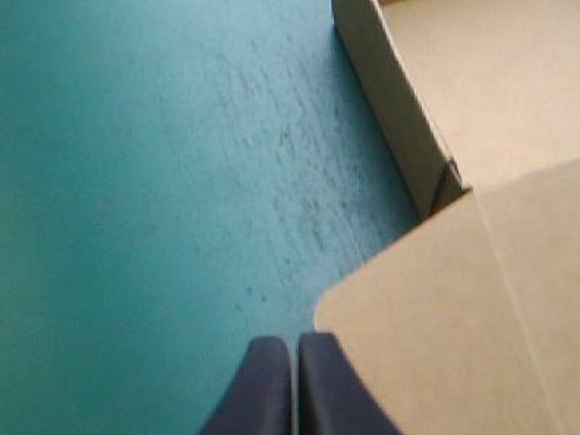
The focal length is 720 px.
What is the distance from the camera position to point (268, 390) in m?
0.097

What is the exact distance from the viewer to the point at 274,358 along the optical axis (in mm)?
107

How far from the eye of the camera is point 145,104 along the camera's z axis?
0.511 meters

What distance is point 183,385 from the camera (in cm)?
43.2

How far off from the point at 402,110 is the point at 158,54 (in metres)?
0.200

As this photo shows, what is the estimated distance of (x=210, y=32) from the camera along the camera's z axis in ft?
1.746

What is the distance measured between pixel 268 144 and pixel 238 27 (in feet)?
0.337

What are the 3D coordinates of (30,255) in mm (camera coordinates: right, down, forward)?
(-168, 25, 470)

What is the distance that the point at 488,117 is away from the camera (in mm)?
491

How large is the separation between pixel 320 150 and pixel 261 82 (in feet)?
0.227

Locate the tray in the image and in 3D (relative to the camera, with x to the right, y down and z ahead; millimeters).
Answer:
(542, 44), at (178, -122, 511)

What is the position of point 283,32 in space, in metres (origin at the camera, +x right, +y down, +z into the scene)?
(-0.005, -0.136, 0.529)

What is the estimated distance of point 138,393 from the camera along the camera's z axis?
43.2 centimetres

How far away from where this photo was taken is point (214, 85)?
0.514 meters

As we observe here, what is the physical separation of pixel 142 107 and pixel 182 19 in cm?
7.9

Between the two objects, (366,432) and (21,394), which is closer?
(366,432)

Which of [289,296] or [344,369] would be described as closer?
[344,369]
